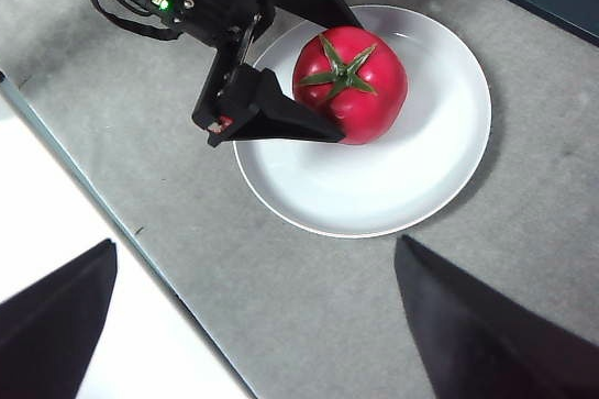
### How far must the jaws travel forward to reach the level of the tomato seen at (351, 86)?
For the fingertips to be even with the tomato seen at (351, 86), the arm must advance 8.1 in.

### What's the straight-line gap from fingertip to the plate seen at (424, 168)?
The distance separating the plate seen at (424, 168) from the fingertips is 9.8 in.

### Which way should the end effector shift to line up with the tomato seen at (351, 86), left or right?
Aligning the TCP with the tomato seen at (351, 86) requires a shift to the right.

